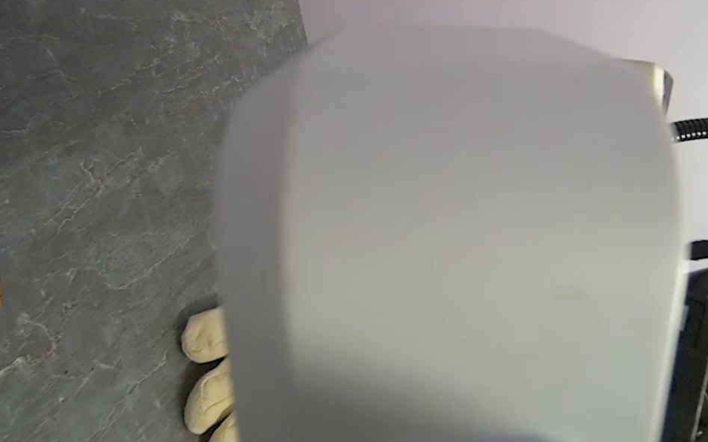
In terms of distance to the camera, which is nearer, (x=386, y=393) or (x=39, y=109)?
(x=386, y=393)

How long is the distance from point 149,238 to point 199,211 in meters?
0.06

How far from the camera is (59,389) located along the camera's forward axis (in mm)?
307

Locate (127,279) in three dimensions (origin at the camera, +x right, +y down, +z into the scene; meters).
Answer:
(-0.140, 0.031, 0.354)

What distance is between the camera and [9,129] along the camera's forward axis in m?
0.29

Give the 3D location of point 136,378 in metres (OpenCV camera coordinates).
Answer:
(-0.130, 0.087, 0.352)

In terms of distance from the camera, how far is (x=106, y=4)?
359mm

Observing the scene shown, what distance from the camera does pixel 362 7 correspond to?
658 mm

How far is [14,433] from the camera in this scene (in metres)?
0.29

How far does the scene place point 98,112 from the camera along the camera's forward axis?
1.136ft

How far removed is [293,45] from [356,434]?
0.60 metres

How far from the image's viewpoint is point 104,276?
0.34 metres

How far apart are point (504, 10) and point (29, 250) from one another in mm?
568

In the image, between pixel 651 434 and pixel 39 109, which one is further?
pixel 39 109

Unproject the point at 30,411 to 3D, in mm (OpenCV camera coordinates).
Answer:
(-157, 85, 294)

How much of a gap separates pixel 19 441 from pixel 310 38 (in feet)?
1.70

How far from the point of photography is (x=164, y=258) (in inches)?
15.08

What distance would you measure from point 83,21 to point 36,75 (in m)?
0.05

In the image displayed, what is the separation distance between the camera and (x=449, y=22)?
64.4 centimetres

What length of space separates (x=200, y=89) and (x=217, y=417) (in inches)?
9.48
